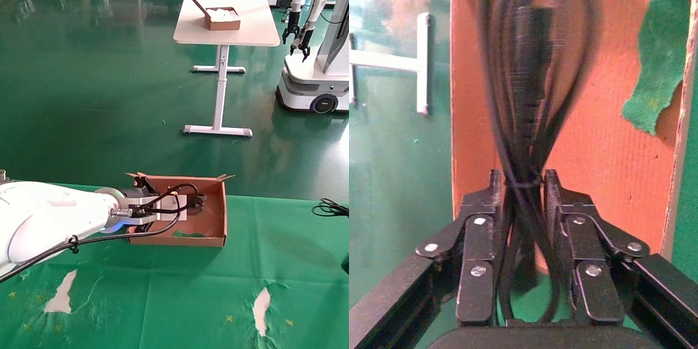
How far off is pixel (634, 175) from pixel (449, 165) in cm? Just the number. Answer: 21.6
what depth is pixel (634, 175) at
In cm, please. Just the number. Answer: 23.9
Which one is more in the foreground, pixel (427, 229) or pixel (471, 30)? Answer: pixel (471, 30)
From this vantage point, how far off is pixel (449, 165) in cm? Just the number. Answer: 37.2
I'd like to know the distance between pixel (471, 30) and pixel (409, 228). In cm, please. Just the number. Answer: 28.9
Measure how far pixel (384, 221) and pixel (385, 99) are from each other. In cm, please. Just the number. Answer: 19.6
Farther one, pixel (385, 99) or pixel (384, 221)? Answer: pixel (384, 221)
